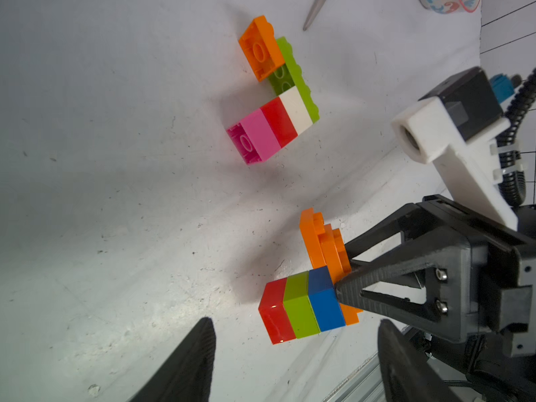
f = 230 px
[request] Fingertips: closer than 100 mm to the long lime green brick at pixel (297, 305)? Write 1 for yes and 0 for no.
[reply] 1
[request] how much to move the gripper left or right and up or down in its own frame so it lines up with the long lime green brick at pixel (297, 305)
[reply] left 1 mm, down 42 mm
